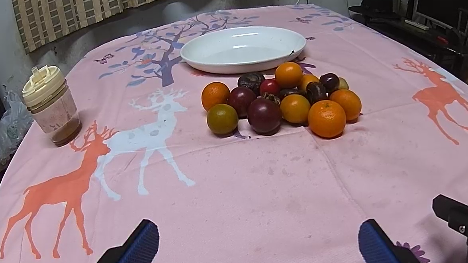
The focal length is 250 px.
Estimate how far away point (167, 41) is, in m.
0.601
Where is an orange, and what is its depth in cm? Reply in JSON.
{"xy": [326, 115], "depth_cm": 26.9}
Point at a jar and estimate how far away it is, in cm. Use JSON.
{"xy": [52, 85], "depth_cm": 26.4}
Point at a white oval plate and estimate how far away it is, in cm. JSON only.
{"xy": [237, 49], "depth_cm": 51.0}
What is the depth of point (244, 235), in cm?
19.9
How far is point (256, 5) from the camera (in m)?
1.201
